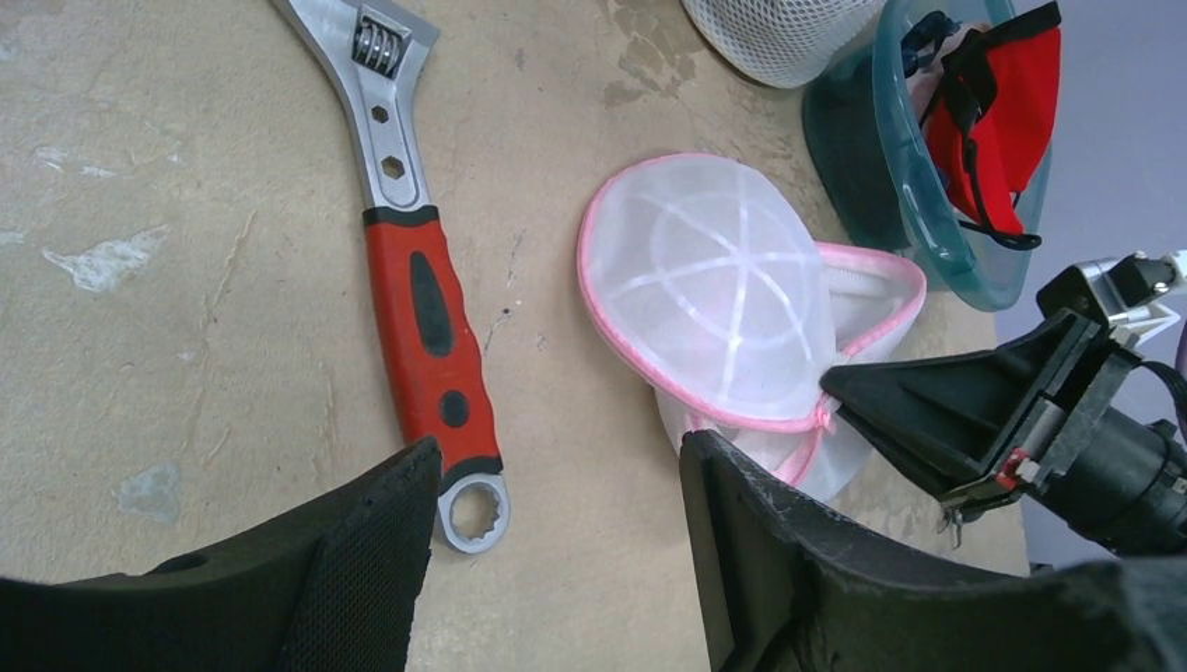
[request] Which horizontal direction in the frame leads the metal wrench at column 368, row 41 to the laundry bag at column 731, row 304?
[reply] right
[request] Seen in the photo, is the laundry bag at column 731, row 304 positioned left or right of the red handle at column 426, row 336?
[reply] right
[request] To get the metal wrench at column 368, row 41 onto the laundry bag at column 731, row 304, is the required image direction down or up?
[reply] down
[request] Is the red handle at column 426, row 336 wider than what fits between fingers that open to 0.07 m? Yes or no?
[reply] No.
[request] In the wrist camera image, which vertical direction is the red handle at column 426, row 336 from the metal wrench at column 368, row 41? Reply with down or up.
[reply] down
